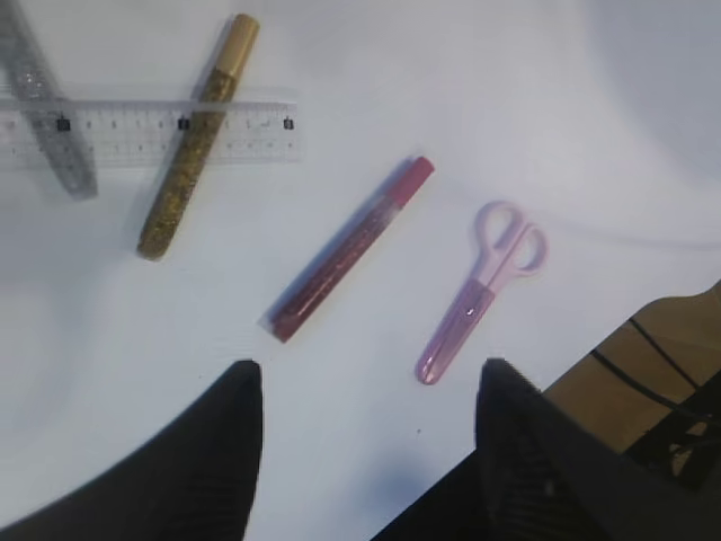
* **TCP lateral offset to the red glue pen at (350, 248):** left by 1 cm
* **TCP lateral offset to the gold glue pen at (196, 135):** left by 8 cm
* **forward reach from the gripper tips to the red glue pen at (350, 248):** 18 cm
* **the gold glue pen at (196, 135) depth value:** 27 cm
